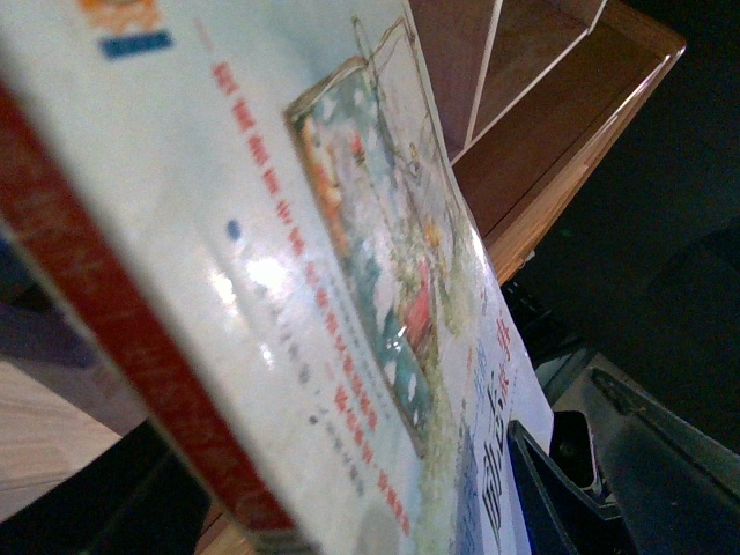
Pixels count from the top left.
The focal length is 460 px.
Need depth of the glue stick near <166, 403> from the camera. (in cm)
not in frame
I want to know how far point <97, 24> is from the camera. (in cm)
4.7cm
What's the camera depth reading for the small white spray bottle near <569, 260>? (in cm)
no small white spray bottle visible
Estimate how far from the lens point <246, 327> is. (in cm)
6.0cm
